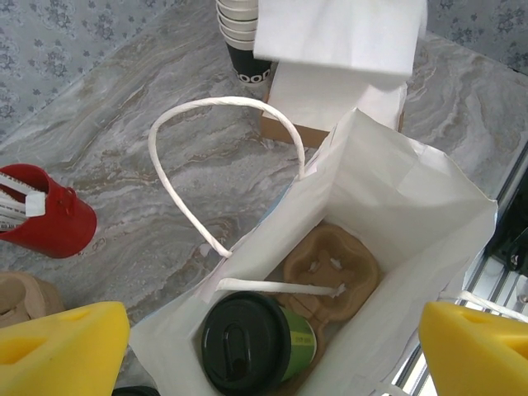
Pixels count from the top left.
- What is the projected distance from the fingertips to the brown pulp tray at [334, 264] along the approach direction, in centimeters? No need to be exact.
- 30 cm
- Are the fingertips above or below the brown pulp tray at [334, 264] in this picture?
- below
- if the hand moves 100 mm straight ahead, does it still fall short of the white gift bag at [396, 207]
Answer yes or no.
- yes
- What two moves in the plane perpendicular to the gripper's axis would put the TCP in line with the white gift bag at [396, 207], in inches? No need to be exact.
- 4 in to the right, then 2 in down
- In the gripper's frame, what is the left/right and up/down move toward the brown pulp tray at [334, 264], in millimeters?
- 87 mm to the right, then 202 mm down
